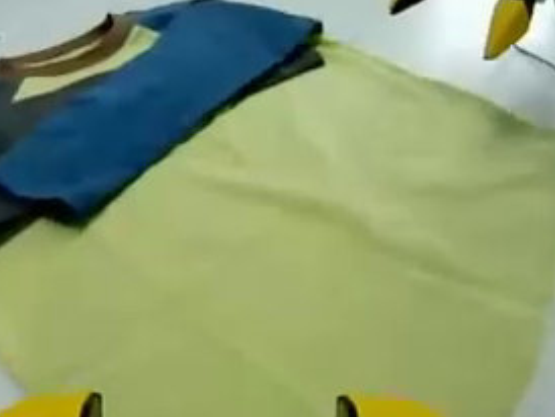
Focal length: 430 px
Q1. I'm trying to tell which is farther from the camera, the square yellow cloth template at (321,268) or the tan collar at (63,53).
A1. the tan collar

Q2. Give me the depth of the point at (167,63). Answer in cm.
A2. around 32.0 centimeters

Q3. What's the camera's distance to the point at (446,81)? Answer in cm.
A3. around 35.4 centimeters

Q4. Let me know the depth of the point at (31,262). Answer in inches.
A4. around 7.3 inches

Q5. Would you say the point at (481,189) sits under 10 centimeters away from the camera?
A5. no

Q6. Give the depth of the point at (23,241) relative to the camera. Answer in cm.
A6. around 19.2 centimeters

